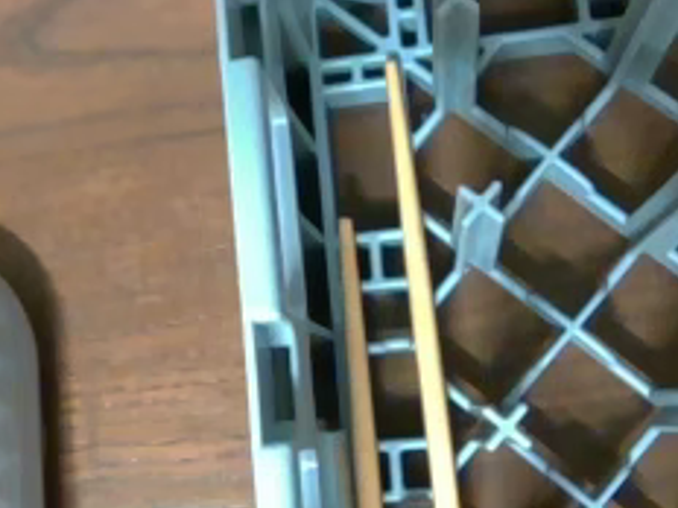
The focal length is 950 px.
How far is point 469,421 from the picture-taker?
306mm

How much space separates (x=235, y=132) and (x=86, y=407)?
0.14 metres

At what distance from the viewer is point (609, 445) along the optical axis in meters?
0.30

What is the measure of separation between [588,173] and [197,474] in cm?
16.4

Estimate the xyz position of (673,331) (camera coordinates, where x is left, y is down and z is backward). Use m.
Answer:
(-0.104, 0.025, -0.309)

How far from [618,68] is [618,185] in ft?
0.13

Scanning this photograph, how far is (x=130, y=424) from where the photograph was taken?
12.83 inches

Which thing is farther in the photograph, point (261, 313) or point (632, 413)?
point (632, 413)

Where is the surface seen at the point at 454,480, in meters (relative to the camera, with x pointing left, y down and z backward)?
(-0.035, 0.070, -0.293)

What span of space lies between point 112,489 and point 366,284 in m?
0.11

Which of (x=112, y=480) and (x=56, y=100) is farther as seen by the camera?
(x=56, y=100)

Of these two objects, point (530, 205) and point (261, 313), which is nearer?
point (261, 313)

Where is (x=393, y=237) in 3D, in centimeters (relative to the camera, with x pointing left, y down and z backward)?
(-1.7, -0.5, -31.4)

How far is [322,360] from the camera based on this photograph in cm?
28.2

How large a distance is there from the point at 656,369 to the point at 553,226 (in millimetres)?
55

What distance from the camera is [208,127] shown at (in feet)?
1.12

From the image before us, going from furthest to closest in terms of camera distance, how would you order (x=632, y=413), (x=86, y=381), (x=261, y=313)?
(x=86, y=381) > (x=632, y=413) > (x=261, y=313)

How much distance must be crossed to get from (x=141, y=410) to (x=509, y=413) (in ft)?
0.41

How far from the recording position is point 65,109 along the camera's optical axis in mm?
349

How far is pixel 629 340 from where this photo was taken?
310 mm

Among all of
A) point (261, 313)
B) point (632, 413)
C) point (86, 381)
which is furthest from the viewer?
point (86, 381)

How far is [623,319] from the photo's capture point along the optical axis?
0.31 metres

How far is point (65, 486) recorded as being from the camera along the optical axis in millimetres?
324
